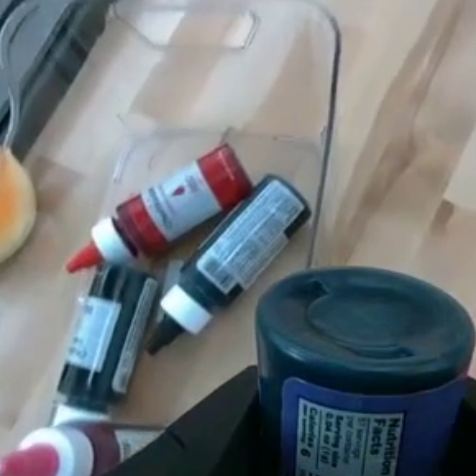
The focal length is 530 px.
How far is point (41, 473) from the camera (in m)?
0.192
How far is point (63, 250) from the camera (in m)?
0.340
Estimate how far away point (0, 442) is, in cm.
30.0
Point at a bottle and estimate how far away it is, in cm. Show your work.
Location: (204, 189)
Edge pixels: (69, 270), (242, 169)
Apparent span = √((242 − 69)² + (270 − 169)²) = 200 px
Real span ≈ 11.7 cm
Depth = focal length × real span ÷ apparent span = 530 × 11.7 ÷ 200 = 31.0 cm
